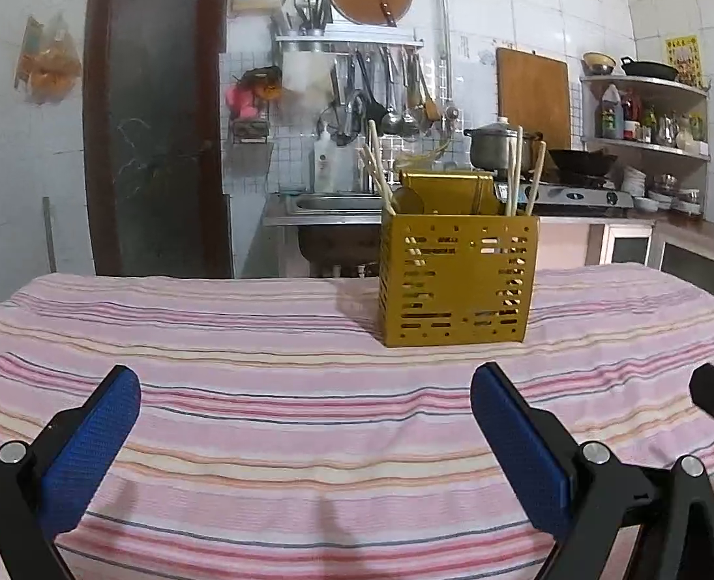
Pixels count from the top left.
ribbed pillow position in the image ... Ribbed pillow not found.
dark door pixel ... (157, 115)
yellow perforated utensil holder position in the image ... (460, 285)
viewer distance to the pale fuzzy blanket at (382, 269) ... No pale fuzzy blanket in view.
